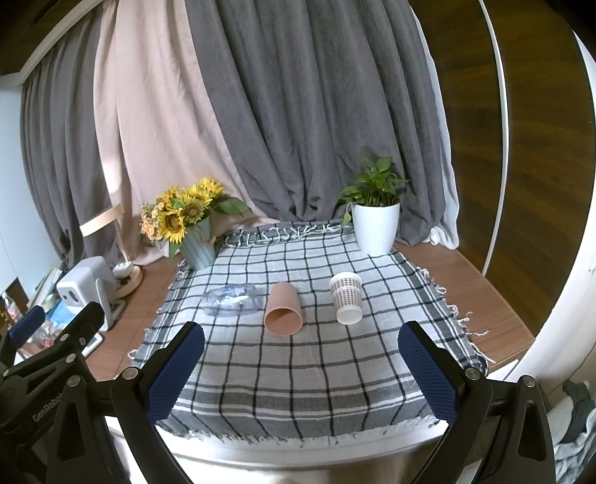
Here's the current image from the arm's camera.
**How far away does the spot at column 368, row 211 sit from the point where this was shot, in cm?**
59.4 centimeters

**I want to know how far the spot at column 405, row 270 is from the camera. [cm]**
57.1 centimeters

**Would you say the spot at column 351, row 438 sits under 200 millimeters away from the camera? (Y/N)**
N

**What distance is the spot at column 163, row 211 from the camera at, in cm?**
56.4 centimeters

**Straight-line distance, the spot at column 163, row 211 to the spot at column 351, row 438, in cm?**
68.2 centimeters

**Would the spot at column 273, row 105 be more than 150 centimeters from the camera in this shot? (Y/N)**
N

